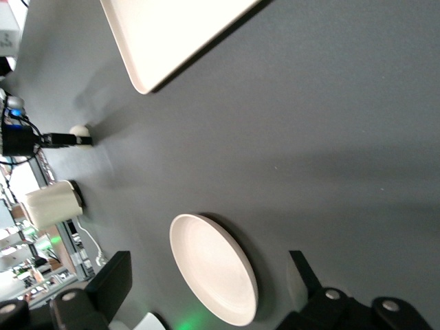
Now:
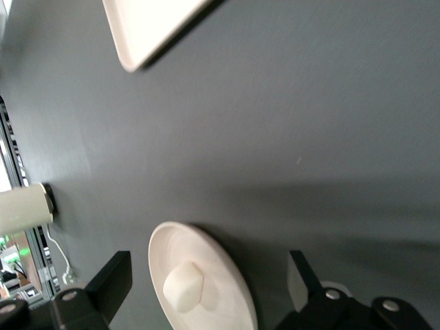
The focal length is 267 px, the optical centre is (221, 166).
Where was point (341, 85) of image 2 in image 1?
[300, 117]
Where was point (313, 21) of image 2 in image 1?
[278, 70]
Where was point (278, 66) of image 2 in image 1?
[256, 99]
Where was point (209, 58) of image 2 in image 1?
[205, 88]
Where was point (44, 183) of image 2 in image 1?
[70, 180]
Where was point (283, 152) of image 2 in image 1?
[266, 162]
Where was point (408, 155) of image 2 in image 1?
[346, 166]
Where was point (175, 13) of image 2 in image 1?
[175, 50]
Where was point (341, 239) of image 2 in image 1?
[310, 224]
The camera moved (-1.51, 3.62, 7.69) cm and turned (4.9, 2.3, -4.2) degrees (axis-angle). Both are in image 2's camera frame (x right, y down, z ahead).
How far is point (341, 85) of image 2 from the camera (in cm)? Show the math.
Same point in image 1: (300, 117)
Lens distortion: small
With the camera's turn undone = (300, 117) rotated by (-4.9, -2.3, 4.2) degrees = (290, 146)
Parallax in y = 146 - 85 = 61 px
Pixels from centre = 146 - 166 = -20 px
Depth = (focal length × move down - pixels from centre × move ahead) / parallax = (267 × 3.62 - (-20) × 7.69) / 61 = (966.54 - (-153.8)) / 61 = 1120.34 / 61 = 18.4 cm
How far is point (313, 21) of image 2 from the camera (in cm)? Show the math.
Same point in image 1: (278, 70)
Lens distortion: small
With the camera's turn undone = (278, 70) rotated by (-4.9, -2.3, 4.2) degrees = (271, 100)
Parallax in y = 100 - 21 = 79 px
Pixels from centre = 100 - 166 = -66 px
Depth = (focal length × move down - pixels from centre × move ahead) / parallax = (267 × 3.62 - (-66) × 7.69) / 79 = (966.54 - (-507.54)) / 79 = 1474.08 / 79 = 18.7 cm
